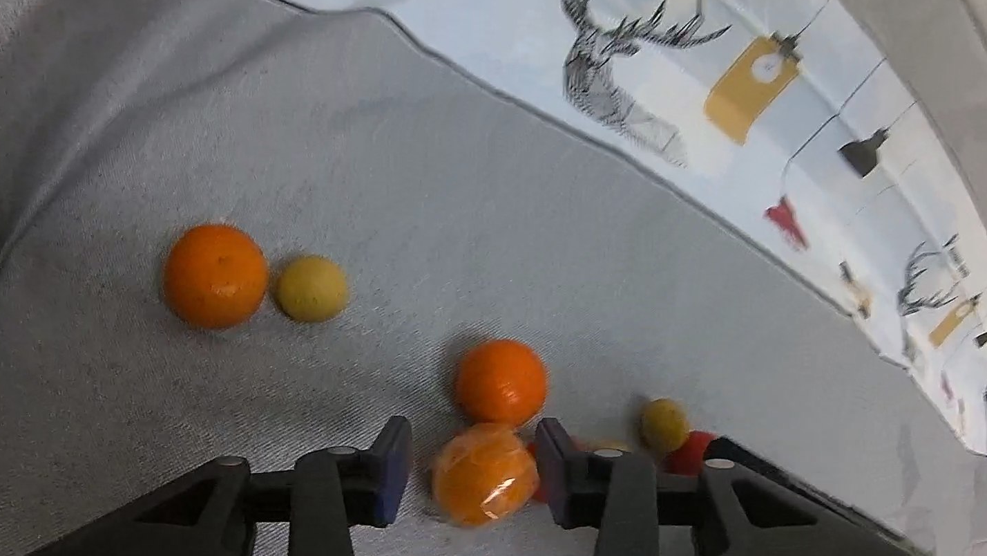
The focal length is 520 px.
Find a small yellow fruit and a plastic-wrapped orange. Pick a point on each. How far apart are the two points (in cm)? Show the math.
Small yellow fruit: at (311, 290), depth ≈ 18.9 cm
Plastic-wrapped orange: at (484, 474), depth ≈ 18.3 cm
Difference across the image ≈ 9.4 cm
Depth difference = 18.9 - 18.3 = 0.6 cm
Distance = sqrt(difference across the image^2 + depth difference^2) = sqrt(9.4^2 + 0.6^2) = 9.4 cm
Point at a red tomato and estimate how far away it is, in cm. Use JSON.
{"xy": [695, 442], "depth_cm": 26.6}
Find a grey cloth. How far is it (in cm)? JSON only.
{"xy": [123, 99], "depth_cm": 19.4}
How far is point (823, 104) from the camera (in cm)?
41.4
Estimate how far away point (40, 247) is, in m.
0.15
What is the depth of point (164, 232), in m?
0.18
